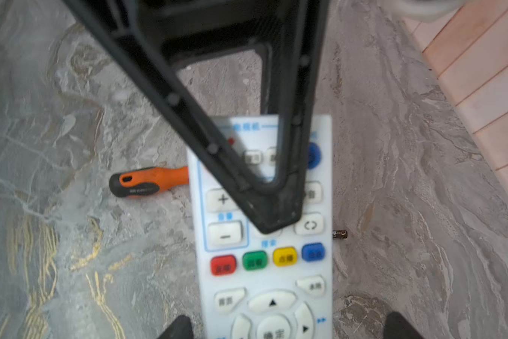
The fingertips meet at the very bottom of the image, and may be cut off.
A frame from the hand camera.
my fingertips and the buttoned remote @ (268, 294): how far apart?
1.5 cm away.
